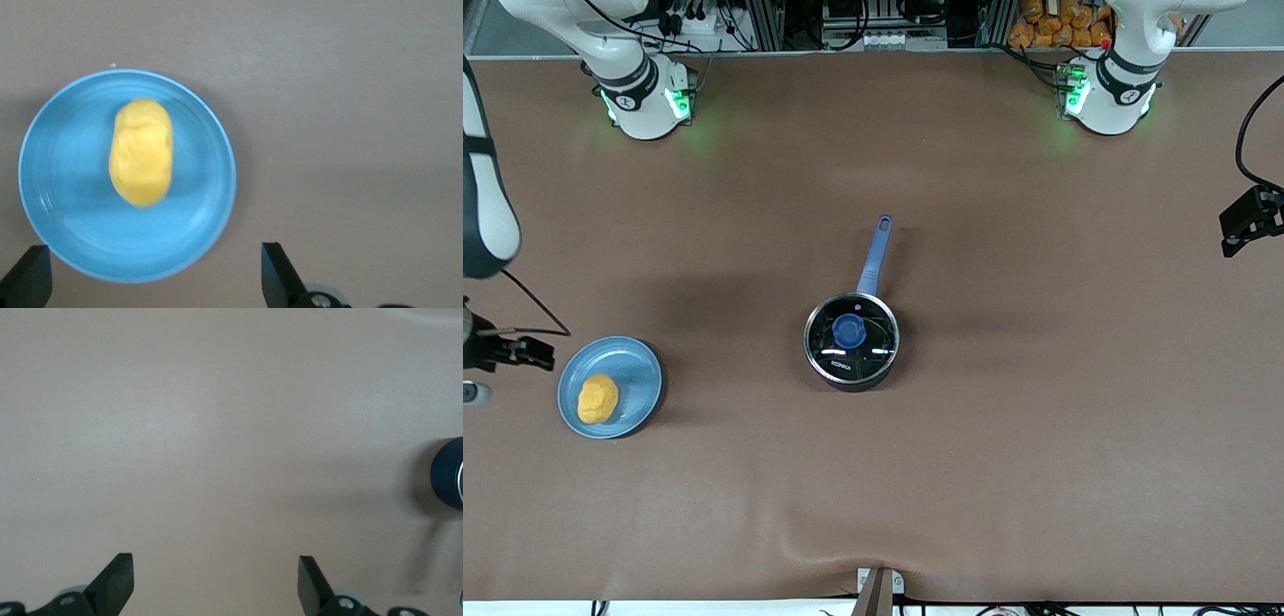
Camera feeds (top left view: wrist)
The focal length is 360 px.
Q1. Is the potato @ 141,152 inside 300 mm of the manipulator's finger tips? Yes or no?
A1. yes

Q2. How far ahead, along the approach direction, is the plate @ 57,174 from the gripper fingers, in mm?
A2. approx. 177 mm

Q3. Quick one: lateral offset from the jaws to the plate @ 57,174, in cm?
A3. left: 10.4 cm

